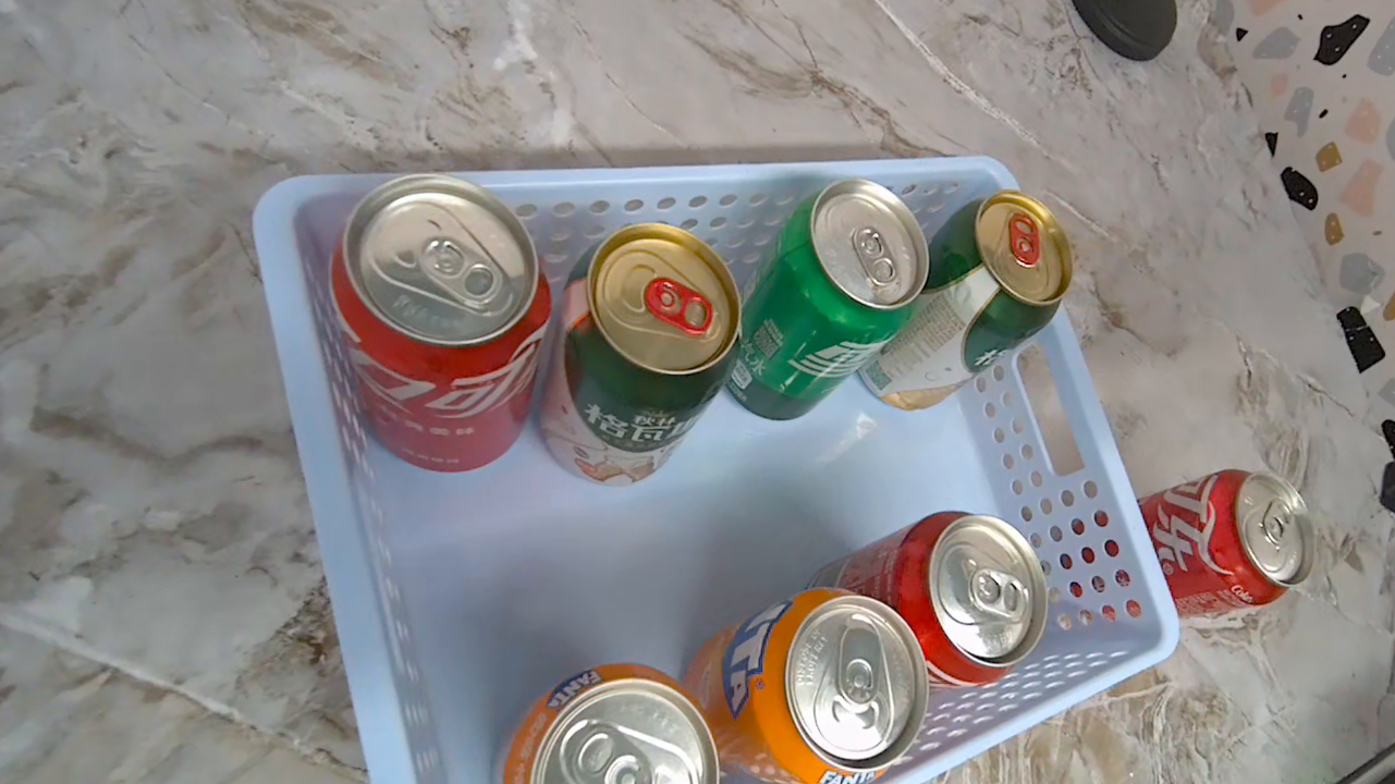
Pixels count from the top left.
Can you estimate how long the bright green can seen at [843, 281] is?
Around 115 mm
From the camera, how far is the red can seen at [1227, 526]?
Around 349 mm
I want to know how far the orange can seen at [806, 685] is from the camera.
Around 238 mm
